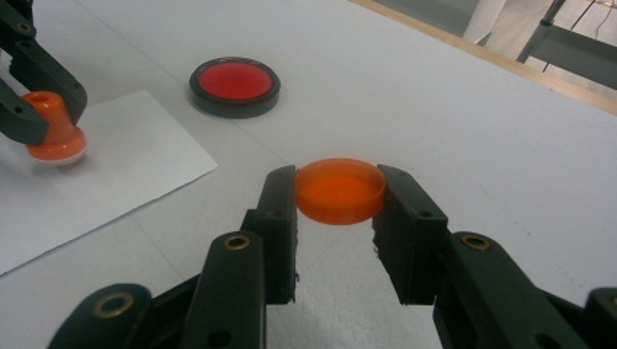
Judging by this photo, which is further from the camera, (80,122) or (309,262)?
(80,122)

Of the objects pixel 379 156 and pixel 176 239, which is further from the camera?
pixel 379 156

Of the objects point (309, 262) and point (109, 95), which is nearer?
point (309, 262)

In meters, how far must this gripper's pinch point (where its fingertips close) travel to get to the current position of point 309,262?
0.063

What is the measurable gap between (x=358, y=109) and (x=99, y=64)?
0.707 feet

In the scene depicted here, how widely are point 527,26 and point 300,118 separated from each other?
286.2cm

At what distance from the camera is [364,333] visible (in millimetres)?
141

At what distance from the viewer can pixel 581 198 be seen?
0.221 metres

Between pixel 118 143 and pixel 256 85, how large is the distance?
0.343 ft

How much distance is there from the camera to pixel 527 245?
7.37 inches

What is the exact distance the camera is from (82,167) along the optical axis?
0.600ft

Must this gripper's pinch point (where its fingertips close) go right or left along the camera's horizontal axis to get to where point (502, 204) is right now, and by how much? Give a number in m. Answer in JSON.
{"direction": "right", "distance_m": 0.120}

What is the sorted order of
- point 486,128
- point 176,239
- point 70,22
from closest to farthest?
1. point 176,239
2. point 486,128
3. point 70,22

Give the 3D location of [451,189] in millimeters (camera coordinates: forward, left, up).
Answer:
(211, -96, -11)

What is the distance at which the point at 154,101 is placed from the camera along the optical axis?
0.235 meters

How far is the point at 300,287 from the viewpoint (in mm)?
152

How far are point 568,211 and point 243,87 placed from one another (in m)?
0.243

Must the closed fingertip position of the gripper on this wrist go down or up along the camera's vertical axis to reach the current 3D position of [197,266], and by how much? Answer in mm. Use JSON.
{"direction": "down", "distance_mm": 38}

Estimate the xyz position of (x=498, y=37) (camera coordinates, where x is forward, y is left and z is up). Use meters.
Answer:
(2.091, -1.269, 0.913)

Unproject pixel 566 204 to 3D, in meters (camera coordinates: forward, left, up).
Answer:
(0.216, -0.178, -0.021)

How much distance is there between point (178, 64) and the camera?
0.895 ft

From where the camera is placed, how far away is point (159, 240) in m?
0.159

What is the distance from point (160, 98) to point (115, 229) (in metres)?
0.116

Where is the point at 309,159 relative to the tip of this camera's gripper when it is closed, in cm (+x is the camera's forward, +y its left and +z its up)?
(10.1, 0.8, 1.6)

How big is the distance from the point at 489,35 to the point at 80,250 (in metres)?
2.455

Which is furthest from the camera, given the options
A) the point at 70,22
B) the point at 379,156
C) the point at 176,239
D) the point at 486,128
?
the point at 70,22

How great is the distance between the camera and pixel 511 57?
6.245ft
